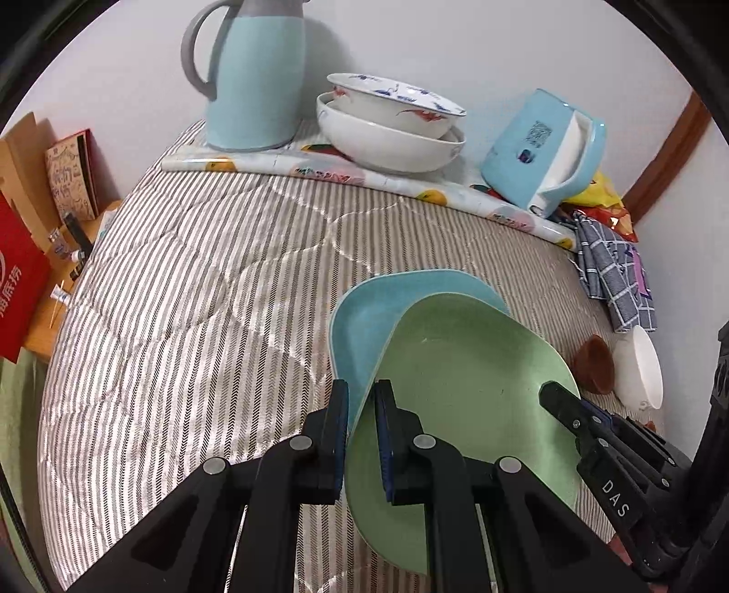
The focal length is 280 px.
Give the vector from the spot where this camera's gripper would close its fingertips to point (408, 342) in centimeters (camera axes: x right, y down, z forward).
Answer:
(2.7, -2.1, 2.2)

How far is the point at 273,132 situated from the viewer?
285mm

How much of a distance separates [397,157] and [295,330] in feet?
0.69

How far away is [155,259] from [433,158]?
303mm

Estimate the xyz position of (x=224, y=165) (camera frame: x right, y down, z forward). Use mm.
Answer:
(-153, -170, 255)

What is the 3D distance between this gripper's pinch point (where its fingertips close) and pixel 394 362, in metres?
0.03

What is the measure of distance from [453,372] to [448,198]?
233 mm

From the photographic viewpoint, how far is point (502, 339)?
6.23 inches

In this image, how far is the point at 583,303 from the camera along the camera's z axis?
0.32 meters

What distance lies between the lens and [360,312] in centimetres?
20.4

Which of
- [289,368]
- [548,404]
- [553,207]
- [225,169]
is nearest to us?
[548,404]

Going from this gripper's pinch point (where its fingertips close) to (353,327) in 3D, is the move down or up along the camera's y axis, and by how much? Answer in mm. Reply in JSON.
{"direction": "up", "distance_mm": 27}

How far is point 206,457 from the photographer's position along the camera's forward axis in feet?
0.47

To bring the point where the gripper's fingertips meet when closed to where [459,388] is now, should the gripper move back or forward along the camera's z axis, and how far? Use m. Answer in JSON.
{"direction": "forward", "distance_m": 0.026}

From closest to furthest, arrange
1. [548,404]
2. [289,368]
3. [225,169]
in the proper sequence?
1. [548,404]
2. [289,368]
3. [225,169]

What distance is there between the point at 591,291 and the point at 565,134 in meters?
0.24

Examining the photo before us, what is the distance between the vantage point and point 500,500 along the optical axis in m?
0.06

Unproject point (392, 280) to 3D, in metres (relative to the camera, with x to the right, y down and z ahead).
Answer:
(0.023, -0.027, 0.204)

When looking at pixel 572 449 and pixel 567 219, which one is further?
pixel 567 219

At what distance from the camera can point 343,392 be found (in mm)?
108

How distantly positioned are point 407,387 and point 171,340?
0.557ft

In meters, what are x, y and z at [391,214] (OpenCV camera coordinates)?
(0.033, -0.110, 0.286)

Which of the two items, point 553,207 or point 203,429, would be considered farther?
point 553,207

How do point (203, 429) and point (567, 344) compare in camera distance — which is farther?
point (567, 344)

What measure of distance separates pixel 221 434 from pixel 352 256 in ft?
0.59

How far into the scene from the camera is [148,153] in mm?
365

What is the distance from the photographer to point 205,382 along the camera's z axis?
0.17 metres
